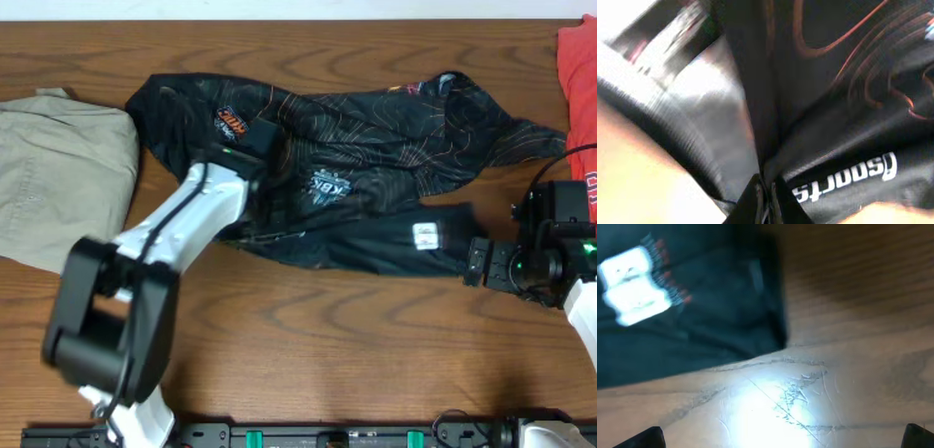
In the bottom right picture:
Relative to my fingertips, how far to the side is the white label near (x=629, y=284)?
0.109 metres left

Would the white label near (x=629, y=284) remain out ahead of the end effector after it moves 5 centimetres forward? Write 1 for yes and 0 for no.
1

